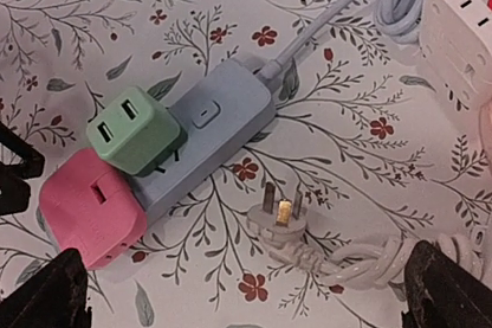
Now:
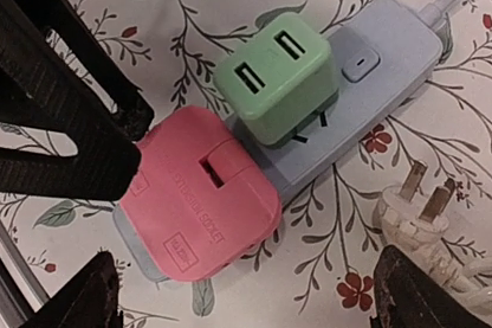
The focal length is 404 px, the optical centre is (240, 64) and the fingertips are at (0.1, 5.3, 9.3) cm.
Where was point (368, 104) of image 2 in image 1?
[211, 142]
